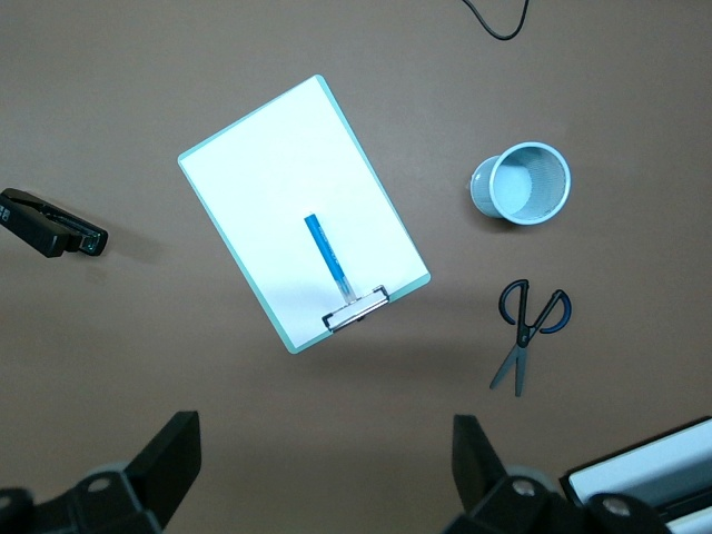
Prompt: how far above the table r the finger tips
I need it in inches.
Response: The tool tip's height over the table is 16.8 inches.

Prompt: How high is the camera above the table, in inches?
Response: The camera is 22.9 inches above the table.

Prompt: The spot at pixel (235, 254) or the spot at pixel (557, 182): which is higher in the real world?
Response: Of the spot at pixel (235, 254) and the spot at pixel (557, 182), the spot at pixel (557, 182) is higher.

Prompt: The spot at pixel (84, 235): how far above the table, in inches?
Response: Measured up from the table, the spot at pixel (84, 235) is at 0.7 inches.

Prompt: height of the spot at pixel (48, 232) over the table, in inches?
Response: The spot at pixel (48, 232) is 3.4 inches above the table.

